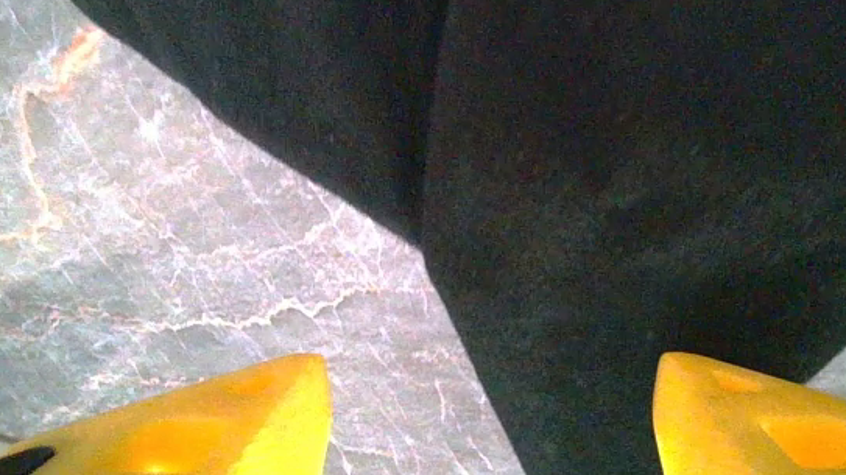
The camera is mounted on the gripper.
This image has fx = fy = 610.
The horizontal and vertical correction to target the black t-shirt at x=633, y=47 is 23 millimetres to the right and 44 millimetres up.
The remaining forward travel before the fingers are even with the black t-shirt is 29 millimetres.
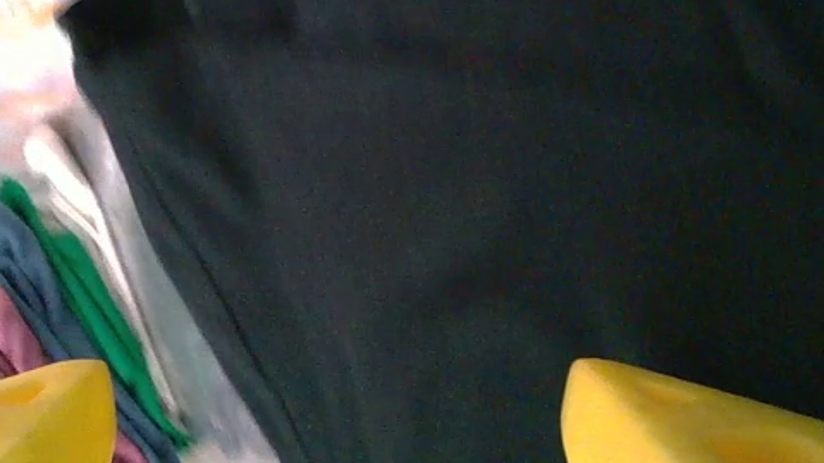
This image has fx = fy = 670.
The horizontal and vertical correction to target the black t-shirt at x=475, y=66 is 24 millimetres to the right and 32 millimetres up.
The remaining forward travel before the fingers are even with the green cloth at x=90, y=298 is 290 millimetres.
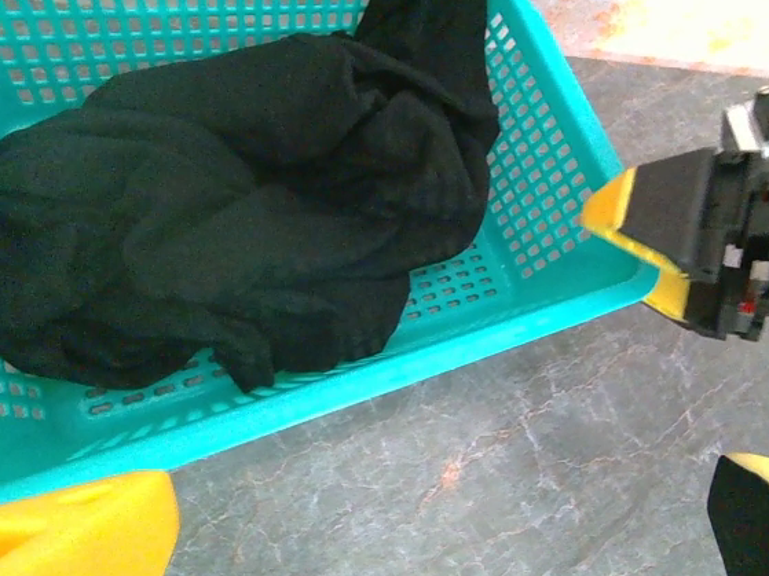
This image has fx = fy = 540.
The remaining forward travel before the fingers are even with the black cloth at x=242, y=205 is 184 millimetres.
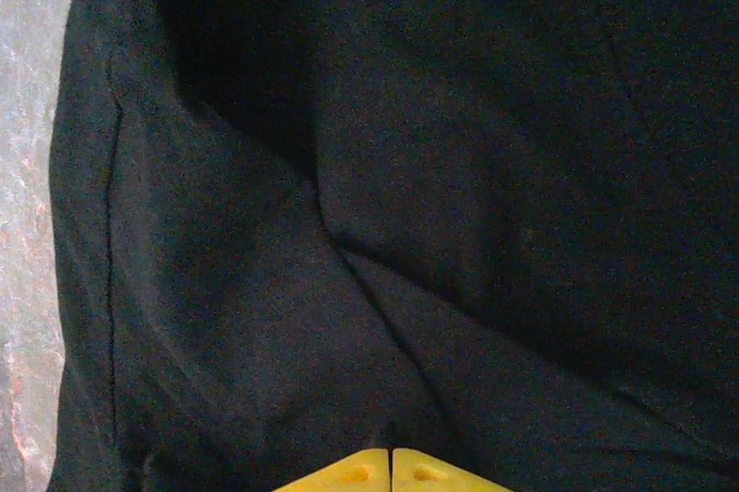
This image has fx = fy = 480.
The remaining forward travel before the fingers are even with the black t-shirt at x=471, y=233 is 38 millimetres.
